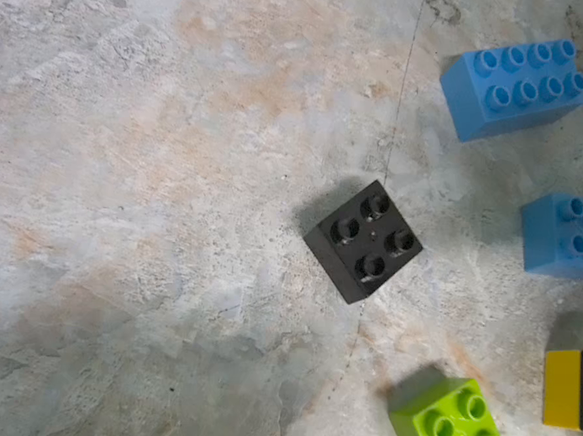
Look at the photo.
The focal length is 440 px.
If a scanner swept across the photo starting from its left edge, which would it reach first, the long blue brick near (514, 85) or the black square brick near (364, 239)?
the black square brick

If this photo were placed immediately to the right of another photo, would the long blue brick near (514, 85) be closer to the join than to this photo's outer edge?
no

